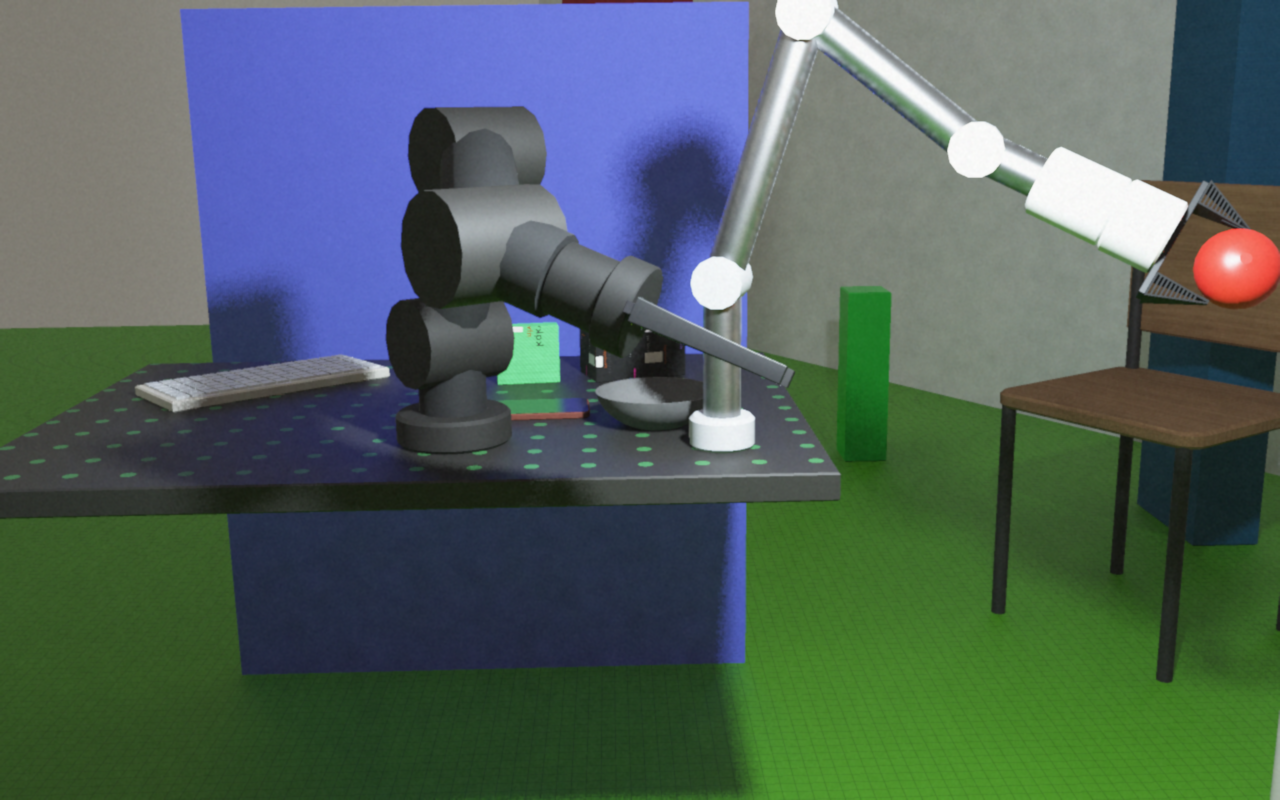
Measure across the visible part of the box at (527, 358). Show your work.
Real size ≈ 8.1 cm
Endpoints: (526, 323), (528, 383)
Apparent size = √((528 − 526)² + (383 − 323)²) = 60 px
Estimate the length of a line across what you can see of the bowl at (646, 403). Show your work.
Real size ≈ 11.5 cm
Endpoints: (600, 403), (702, 403)
Apparent size = 702 − 600 = 102 px
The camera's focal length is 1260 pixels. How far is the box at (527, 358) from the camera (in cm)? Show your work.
Distance from the camera = focal length × real size ÷ apparent size = 1260 × 8.1 ÷ 60 = 170.1 cm
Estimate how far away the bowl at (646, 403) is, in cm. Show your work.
Distance from the camera = focal length × real size ÷ apparent size = 1260 × 11.5 ÷ 102 = 142.1 cm
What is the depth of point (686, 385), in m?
1.508
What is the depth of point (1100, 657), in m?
2.342
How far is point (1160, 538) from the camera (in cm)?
297.3
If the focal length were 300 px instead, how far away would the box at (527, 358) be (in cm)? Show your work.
Distance from the camera = focal length × real size ÷ apparent size = 300 × 8.1 ÷ 60 = 40.5 cm
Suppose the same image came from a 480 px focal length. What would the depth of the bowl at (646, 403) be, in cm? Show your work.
Distance from the camera = focal length × real size ÷ apparent size = 480 × 11.5 ÷ 102 = 54.1 cm
